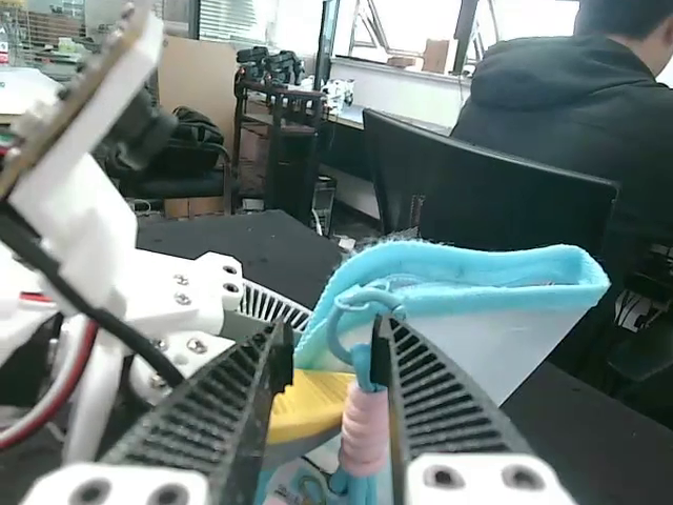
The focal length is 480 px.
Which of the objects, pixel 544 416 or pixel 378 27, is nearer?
pixel 544 416

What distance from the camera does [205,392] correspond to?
9.8 centimetres

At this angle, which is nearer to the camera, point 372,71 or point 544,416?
point 544,416

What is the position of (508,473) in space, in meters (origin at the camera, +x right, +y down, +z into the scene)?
(0.028, 0.035, 0.075)

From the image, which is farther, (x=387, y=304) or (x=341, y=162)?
(x=341, y=162)

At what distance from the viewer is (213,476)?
79 millimetres

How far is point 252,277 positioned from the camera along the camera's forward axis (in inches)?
21.16

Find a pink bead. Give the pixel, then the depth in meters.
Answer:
[362, 431], 0.149 meters

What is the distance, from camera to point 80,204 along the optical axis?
0.346 feet

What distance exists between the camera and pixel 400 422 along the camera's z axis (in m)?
0.089

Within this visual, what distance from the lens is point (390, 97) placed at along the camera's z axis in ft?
7.822

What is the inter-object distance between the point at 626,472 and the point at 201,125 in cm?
173.7

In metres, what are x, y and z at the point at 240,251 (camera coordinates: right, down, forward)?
(-0.112, 0.005, 0.591)

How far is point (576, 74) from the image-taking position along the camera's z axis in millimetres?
686

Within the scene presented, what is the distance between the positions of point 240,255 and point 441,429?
51.6 cm

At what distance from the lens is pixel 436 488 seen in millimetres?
72

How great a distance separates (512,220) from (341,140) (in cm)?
166.0

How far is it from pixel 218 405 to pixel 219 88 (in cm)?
220.7
